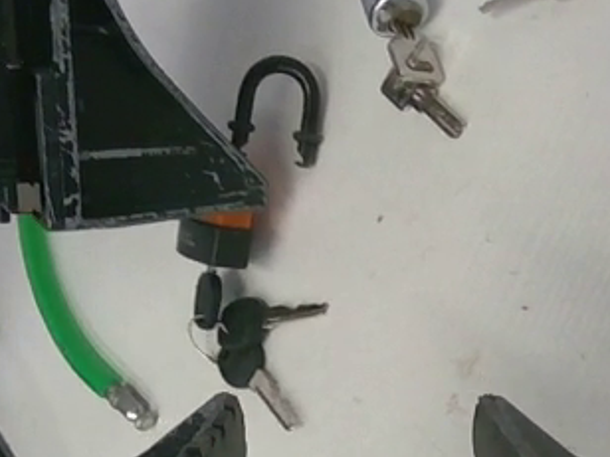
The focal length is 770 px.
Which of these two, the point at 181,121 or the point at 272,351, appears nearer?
the point at 181,121

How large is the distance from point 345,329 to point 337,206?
0.154 ft

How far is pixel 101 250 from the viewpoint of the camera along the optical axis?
40.9cm

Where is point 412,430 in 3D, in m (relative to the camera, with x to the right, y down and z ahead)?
(0.037, 0.069, 0.255)

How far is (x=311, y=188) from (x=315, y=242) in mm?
22

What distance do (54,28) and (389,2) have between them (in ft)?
0.348

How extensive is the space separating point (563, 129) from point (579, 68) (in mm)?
19

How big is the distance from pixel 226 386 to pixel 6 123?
0.455ft

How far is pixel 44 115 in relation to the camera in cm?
24.2

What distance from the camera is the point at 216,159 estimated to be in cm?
28.8

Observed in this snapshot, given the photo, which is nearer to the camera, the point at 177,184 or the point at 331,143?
the point at 177,184

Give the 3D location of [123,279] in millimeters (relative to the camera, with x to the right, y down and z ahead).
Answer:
(-90, 26, 392)

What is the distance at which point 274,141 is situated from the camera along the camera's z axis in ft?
1.073

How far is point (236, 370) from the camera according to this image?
0.309 m

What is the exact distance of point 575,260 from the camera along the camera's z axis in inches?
8.82

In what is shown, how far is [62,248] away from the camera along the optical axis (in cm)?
43.9

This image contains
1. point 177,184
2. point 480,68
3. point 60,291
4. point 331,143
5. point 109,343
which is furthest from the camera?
point 60,291

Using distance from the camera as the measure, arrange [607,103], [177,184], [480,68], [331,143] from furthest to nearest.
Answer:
[331,143]
[177,184]
[480,68]
[607,103]

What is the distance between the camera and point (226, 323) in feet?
1.036

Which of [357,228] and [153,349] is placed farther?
[153,349]

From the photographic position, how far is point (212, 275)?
1.058ft

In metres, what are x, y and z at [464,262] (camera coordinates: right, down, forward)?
(0.052, 0.011, 0.251)

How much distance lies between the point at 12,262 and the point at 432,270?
1.020 feet
